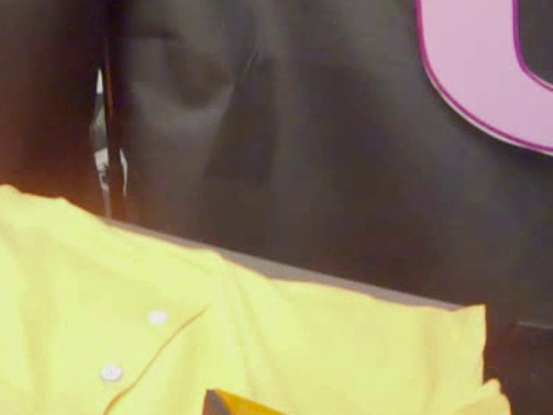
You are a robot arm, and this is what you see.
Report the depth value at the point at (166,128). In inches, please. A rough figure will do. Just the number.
22
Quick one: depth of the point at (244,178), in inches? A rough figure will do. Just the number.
21
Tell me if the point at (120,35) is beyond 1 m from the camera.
no
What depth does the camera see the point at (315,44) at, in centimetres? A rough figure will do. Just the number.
45
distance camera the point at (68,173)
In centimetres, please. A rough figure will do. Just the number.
53
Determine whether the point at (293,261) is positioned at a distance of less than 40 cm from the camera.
no
